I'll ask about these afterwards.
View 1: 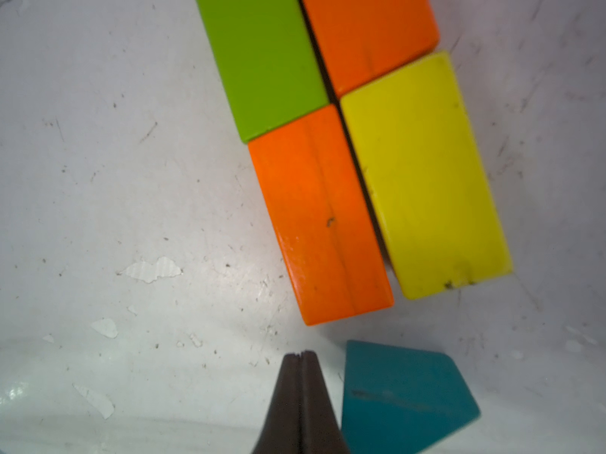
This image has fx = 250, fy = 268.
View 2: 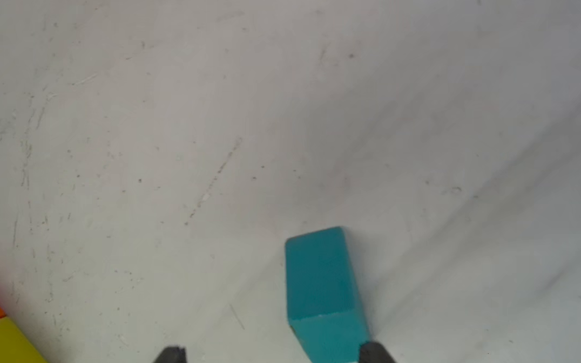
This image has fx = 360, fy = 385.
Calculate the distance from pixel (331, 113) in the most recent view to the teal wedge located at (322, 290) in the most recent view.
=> About 80 millimetres.
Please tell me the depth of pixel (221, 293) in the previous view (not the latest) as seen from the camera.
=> About 124 millimetres.
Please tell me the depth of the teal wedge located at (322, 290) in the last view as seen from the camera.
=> About 162 millimetres.
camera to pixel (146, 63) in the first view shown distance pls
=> About 115 millimetres.
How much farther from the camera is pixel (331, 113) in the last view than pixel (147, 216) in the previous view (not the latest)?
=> 58 millimetres.
